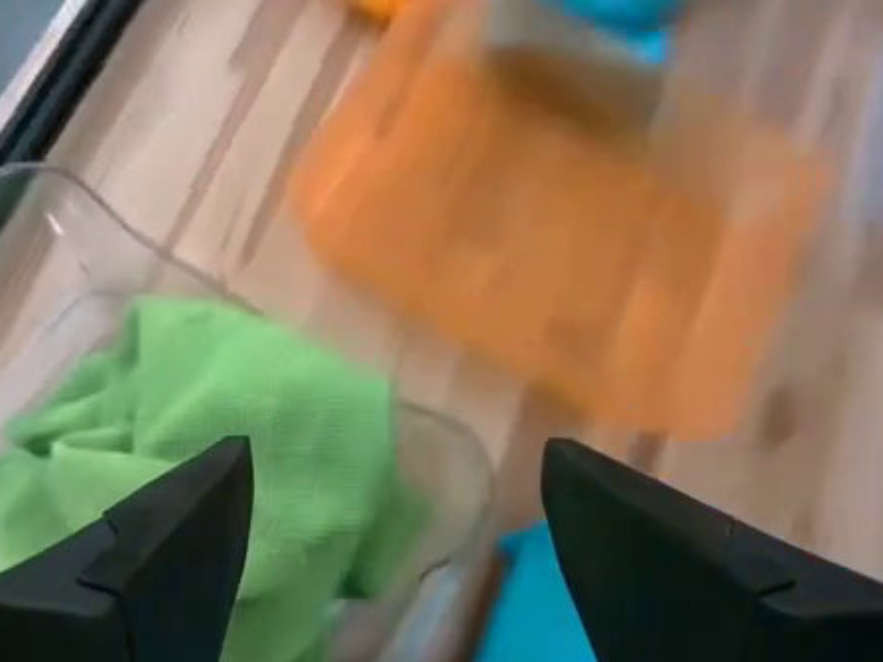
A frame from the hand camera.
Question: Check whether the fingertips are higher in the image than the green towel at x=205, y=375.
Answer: no

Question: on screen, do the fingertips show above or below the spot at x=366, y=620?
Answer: above

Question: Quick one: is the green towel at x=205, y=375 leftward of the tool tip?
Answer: yes

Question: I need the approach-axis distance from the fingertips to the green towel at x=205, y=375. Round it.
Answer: 0.14 metres

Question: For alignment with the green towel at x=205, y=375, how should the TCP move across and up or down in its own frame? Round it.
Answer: 0.07 metres left and 0.04 metres down

